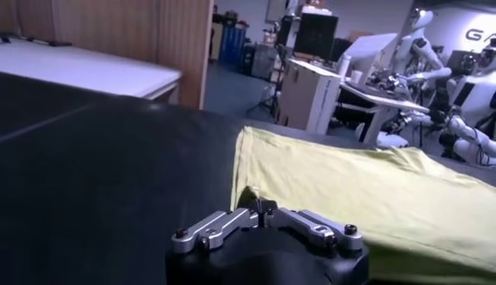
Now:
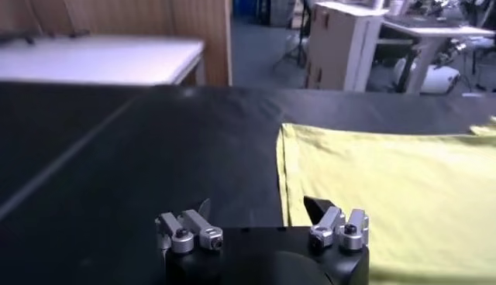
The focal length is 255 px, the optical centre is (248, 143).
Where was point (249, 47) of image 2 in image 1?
[227, 90]
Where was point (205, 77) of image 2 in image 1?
[178, 102]
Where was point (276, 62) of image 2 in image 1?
[250, 107]
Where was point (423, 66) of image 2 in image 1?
[374, 127]
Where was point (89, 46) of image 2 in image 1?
[68, 54]
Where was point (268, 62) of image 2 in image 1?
[243, 106]
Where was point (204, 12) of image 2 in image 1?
[186, 47]
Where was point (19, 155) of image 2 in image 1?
out of view
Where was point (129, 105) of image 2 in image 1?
[94, 107]
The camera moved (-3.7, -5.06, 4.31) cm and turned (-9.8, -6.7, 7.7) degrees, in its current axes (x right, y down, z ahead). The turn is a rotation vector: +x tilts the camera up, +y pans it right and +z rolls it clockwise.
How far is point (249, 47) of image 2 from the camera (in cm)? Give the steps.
Same point in image 1: (227, 90)
Lens distortion: small
With the camera's turn undone = (227, 90) rotated by (9.8, 6.7, -7.7) degrees = (246, 44)
Disparity in x = 246 − 249 = -3 px, too small to triangulate
Estimated depth ≈ 388.4 cm
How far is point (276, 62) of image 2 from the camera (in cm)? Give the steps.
Same point in image 1: (250, 107)
Lens distortion: small
With the camera's turn undone = (250, 107) rotated by (9.8, 6.7, -7.7) degrees = (273, 59)
Disparity in x = 273 − 276 = -3 px, too small to triangulate
Estimated depth ≈ 339.3 cm
